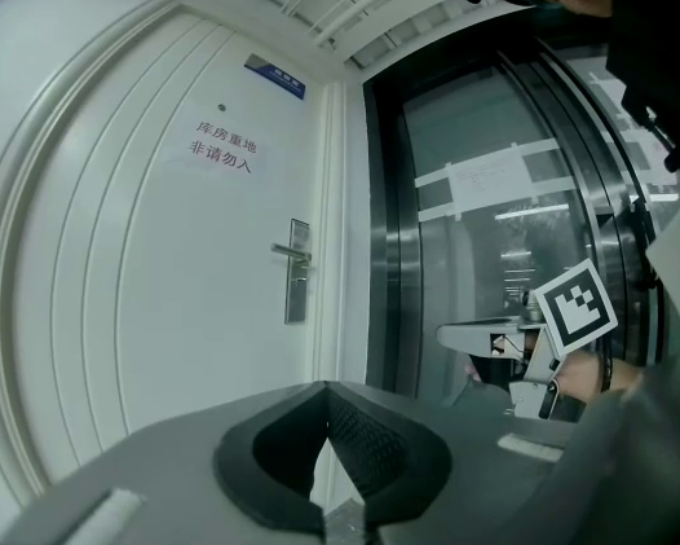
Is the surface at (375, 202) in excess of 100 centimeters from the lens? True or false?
False
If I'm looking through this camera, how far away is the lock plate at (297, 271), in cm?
59.6 centimeters
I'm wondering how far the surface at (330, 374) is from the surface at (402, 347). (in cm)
34.7 centimeters
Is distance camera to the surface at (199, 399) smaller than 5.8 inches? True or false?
False
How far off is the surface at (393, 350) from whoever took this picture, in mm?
753 millimeters
